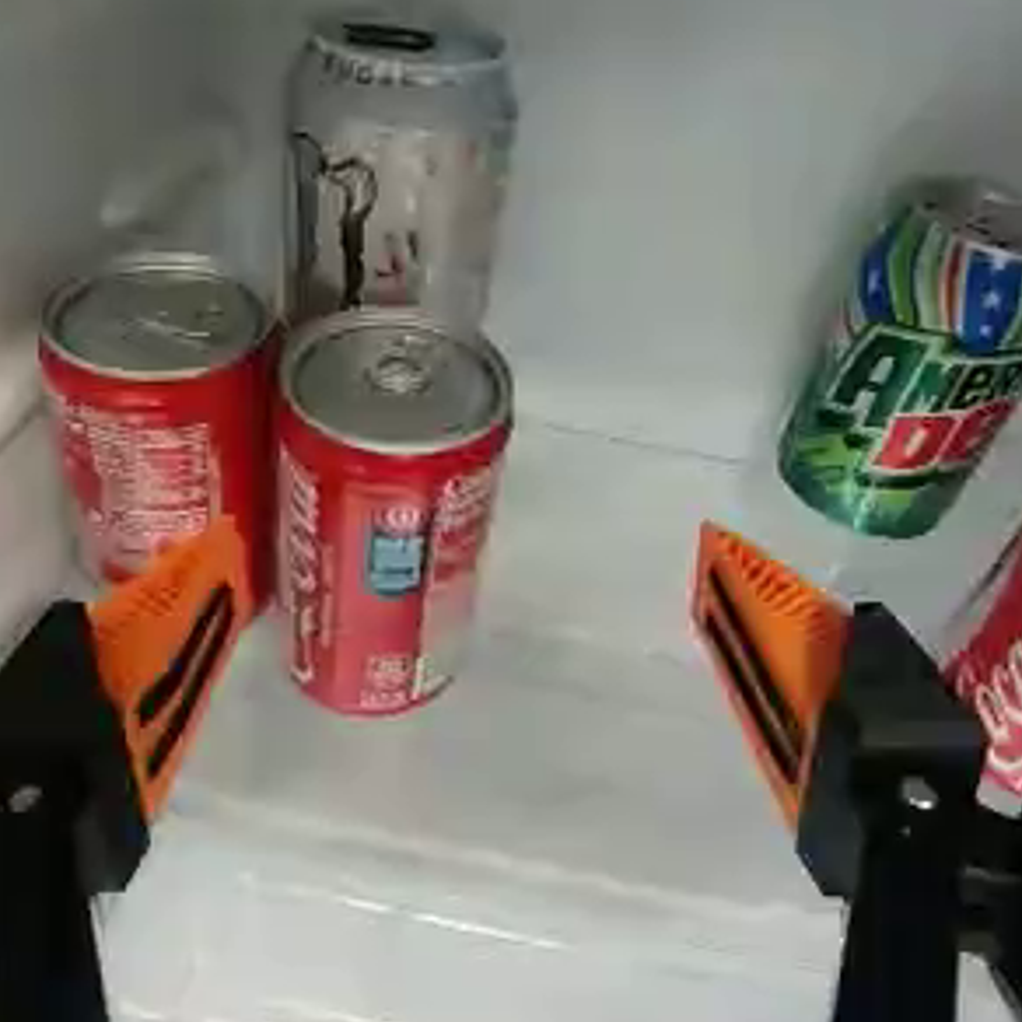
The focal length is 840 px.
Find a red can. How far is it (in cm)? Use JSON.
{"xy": [390, 397], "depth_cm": 19.1}
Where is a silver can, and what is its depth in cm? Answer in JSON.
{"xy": [400, 110], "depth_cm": 21.3}
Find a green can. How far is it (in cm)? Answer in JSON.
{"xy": [967, 285], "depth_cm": 25.5}
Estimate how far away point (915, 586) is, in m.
0.312
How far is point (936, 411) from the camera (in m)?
0.276
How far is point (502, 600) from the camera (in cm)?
33.1
